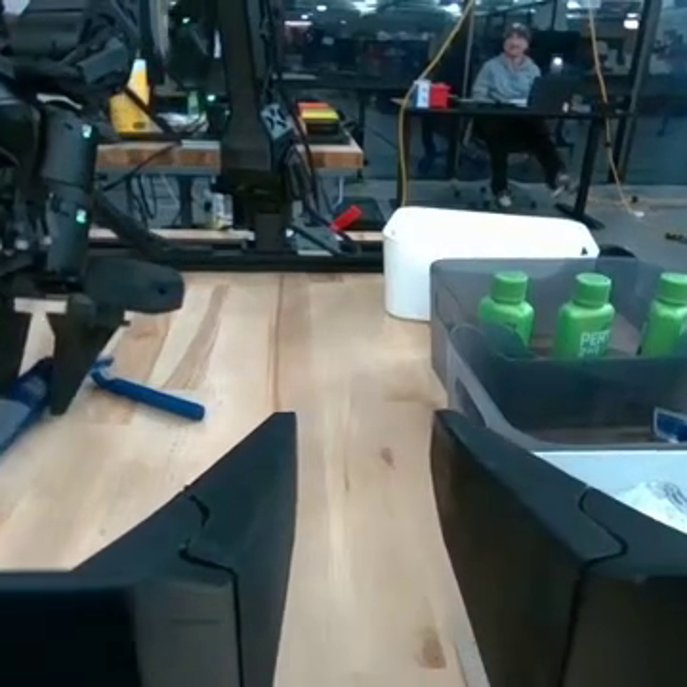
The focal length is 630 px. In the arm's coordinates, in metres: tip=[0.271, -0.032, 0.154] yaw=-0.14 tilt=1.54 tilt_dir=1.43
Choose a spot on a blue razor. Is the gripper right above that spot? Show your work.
Blue razor: at (155, 399)
Spot straight below the gripper: below the picture
Error right in the picture ≈ -0.129 m
Error up in the picture ≈ 0.301 m
Picture right, in the arm's axes = (cos(yaw), sin(yaw)) = (cos(-0.14), sin(-0.14)) = (0.990, -0.140)
Picture up, in the arm's axes = (-sin(yaw), cos(yaw)) = (0.140, 0.990)
Move = error right × picture right + error up × picture up = -0.129 × (0.990, -0.140) + 0.301 × (0.140, 0.990) = (-0.086, 0.316) m
New position = tip + move = (0.271, -0.032) + (-0.086, 0.316) = (0.185, 0.284) m
Length of the move = √((-0.086)² + 0.316²) = 0.327 m
Lined up (within 0.02 m)? 0.327 ≥ 0.02, so no
